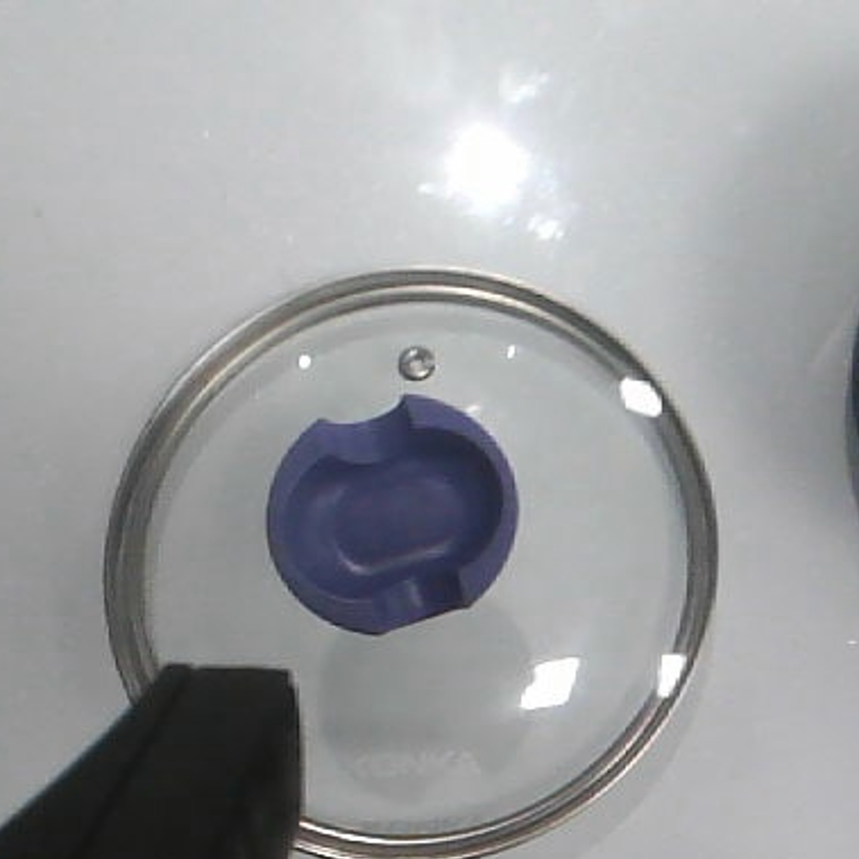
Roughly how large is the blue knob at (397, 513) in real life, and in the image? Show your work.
Real span ≈ 6.0 cm
Edge pixels: (269, 548), (512, 483)
Apparent span = √((512 - 269)² + (548 - 483)²) = 252 px
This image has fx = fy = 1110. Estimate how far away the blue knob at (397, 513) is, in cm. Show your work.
Distance = focal length × real span / apparent span = 1110 × 6.0 / 252 = 26.4 cm
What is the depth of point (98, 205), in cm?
34.8
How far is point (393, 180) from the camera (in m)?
0.353
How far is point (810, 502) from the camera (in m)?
0.334
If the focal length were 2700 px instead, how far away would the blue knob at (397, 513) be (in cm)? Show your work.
Distance = focal length × real span / apparent span = 2700 × 6.0 / 252 = 64.3 cm
